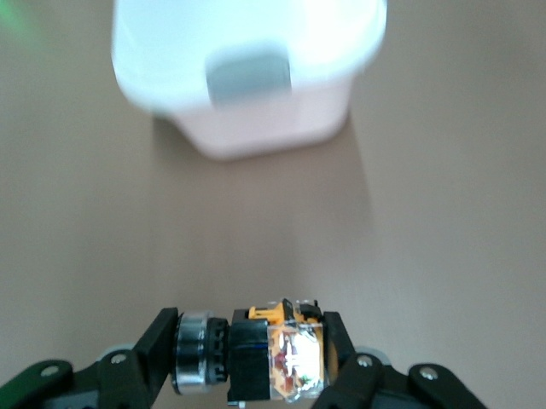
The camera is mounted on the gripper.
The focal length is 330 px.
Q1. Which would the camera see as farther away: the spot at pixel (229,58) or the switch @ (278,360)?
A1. The spot at pixel (229,58)

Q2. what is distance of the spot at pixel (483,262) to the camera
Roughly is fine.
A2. 33 centimetres

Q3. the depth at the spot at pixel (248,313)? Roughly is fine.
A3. 15 centimetres

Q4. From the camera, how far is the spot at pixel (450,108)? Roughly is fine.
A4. 40 centimetres

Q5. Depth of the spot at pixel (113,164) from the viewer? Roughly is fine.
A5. 44 centimetres

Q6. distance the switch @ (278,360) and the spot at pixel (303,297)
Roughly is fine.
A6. 22 centimetres

